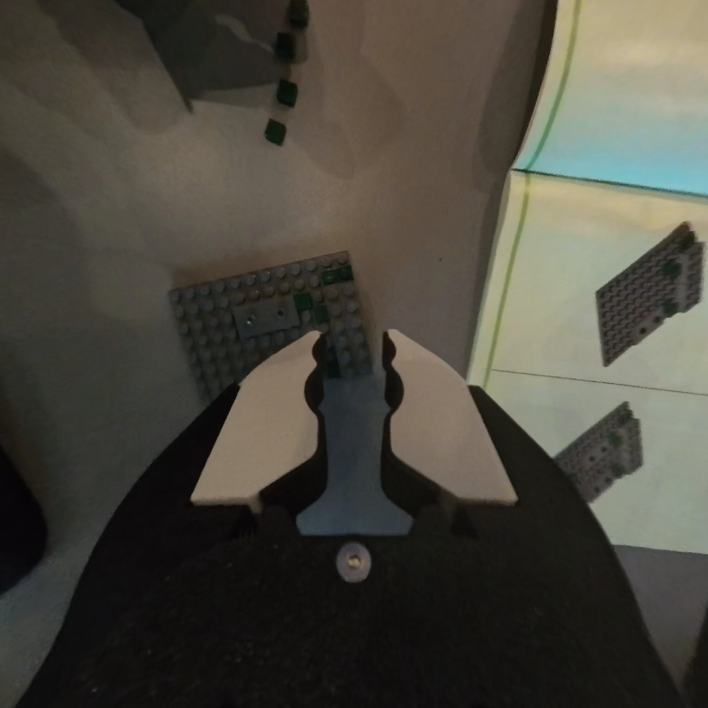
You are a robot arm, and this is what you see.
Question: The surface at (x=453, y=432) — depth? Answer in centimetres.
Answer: That's 7.8 centimetres.

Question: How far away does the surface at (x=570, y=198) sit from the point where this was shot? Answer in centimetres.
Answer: Approximately 14.6 centimetres.

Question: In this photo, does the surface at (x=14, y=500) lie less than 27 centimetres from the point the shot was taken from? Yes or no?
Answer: Yes

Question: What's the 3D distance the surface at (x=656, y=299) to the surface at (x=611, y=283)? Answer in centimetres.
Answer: It's about 2.7 centimetres.

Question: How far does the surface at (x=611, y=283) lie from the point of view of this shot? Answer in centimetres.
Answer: 15.3 centimetres or so.

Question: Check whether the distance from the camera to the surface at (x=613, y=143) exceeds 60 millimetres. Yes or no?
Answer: Yes

